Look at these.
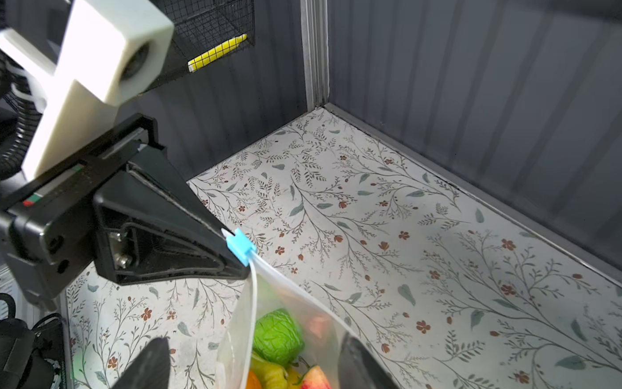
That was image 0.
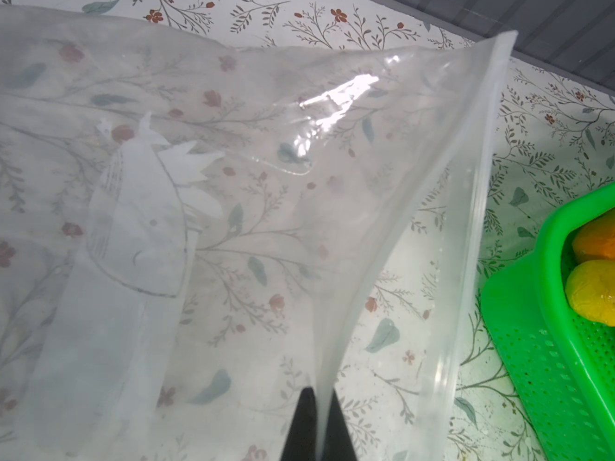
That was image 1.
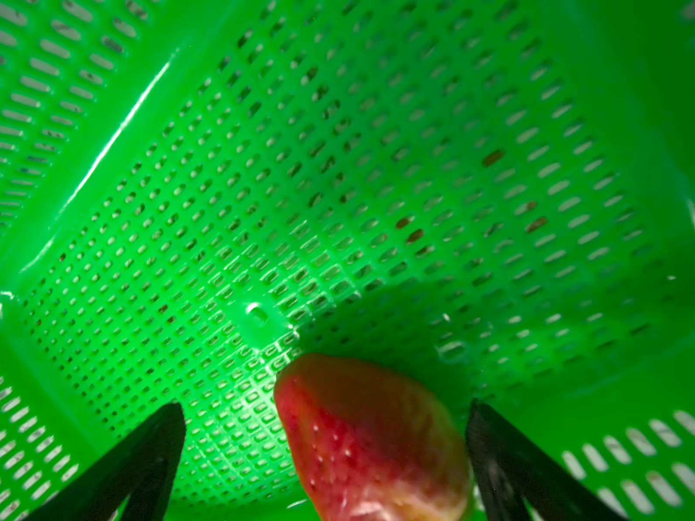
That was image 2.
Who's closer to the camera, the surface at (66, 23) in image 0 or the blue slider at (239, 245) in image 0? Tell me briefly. I'd say the surface at (66, 23) in image 0.
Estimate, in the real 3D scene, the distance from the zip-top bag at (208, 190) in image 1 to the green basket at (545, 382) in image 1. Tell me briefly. About 0.284 metres.
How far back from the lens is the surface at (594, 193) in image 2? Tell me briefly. Maybe 0.104 metres.
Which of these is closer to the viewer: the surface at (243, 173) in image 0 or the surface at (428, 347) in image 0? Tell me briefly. The surface at (428, 347) in image 0 is closer to the camera.
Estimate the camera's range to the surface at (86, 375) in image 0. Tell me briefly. Around 0.407 metres.
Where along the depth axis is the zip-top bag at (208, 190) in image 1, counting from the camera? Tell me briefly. 0.239 metres.
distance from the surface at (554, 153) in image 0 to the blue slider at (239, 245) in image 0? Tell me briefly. That's roughly 0.531 metres.
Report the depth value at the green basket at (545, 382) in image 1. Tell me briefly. Somewhere near 0.225 metres.
